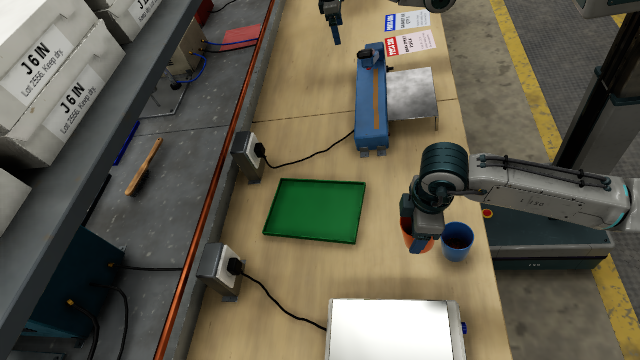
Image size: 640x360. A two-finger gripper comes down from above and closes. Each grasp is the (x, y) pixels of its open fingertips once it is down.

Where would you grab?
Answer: [[436, 250], [474, 255]]

